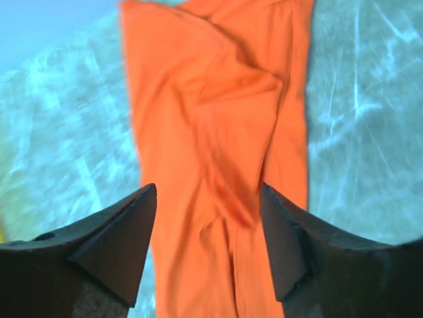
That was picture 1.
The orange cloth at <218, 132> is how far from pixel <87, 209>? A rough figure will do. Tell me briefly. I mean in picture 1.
Estimated: 0.27 meters.
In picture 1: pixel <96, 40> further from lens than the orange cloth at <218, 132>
yep
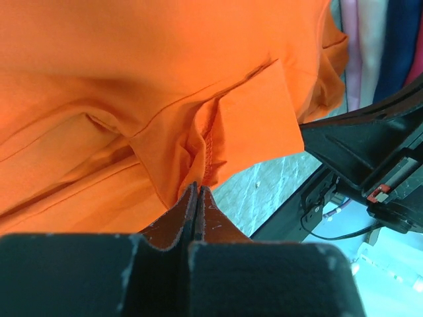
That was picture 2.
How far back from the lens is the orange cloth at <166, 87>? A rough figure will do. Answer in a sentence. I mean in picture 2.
The depth is 0.17 meters.
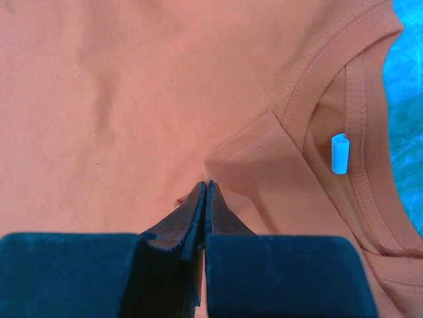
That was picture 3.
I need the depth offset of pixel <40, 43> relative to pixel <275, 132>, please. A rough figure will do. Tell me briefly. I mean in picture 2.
-0.10 meters.
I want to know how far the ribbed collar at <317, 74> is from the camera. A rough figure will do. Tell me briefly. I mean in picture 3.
Roughly 0.18 meters.
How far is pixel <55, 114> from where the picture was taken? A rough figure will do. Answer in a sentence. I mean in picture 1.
I'd say 0.40 meters.
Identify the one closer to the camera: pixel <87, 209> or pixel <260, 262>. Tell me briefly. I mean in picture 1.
Pixel <260, 262>, I think.
